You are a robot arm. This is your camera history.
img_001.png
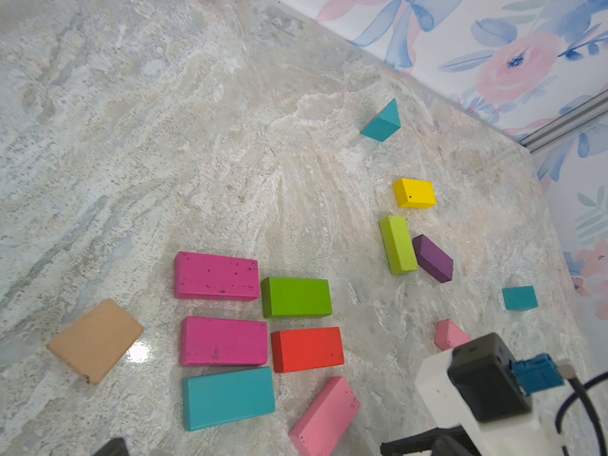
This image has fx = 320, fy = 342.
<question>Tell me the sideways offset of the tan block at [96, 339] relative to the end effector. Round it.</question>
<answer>10 cm to the left.</answer>
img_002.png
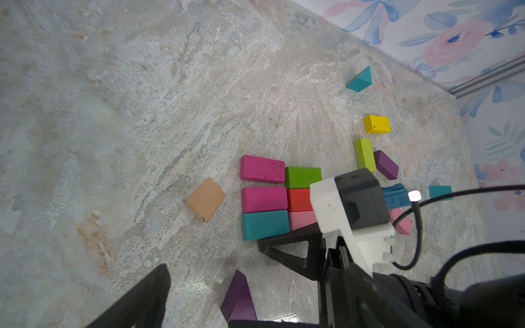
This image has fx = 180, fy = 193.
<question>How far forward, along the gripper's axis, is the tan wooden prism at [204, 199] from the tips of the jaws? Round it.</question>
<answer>9 cm.</answer>
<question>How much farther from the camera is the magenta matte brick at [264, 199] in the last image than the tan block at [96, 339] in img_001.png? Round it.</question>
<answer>6 cm.</answer>
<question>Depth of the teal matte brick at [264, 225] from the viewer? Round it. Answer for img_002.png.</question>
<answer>23 cm.</answer>
